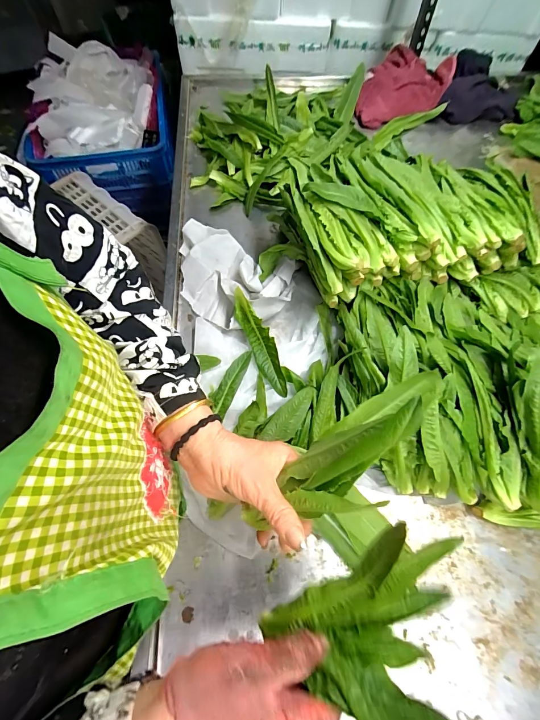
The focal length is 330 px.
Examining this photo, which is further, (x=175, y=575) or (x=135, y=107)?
(x=135, y=107)

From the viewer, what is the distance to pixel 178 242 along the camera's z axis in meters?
0.595

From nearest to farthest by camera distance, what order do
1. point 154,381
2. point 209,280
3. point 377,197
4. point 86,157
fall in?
1. point 154,381
2. point 377,197
3. point 209,280
4. point 86,157

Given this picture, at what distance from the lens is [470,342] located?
43.6 centimetres

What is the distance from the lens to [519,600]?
0.396 m

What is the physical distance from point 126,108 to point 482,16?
1.103 metres

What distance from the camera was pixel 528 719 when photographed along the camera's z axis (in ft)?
1.152

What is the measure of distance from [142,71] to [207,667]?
1.533m

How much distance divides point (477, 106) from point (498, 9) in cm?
38.5

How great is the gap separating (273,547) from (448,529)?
8.92 inches

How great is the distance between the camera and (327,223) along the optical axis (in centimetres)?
46.5

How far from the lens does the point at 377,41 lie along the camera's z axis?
92.7 centimetres

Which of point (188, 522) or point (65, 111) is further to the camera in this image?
point (65, 111)

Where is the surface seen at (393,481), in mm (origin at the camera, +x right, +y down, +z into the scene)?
(158, 155, 425)

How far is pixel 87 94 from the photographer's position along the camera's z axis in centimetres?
113.2

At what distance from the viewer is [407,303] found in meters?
0.469

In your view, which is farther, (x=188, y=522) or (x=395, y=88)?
(x=395, y=88)

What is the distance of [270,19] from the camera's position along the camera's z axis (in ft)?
2.873

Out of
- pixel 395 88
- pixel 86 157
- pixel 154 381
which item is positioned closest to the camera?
pixel 154 381

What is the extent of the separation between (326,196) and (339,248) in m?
0.091

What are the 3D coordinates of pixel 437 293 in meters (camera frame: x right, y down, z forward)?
(0.260, -0.103, 0.514)

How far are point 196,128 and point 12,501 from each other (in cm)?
77.9

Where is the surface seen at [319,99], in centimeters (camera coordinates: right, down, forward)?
(11.2, -59.1, 75.3)
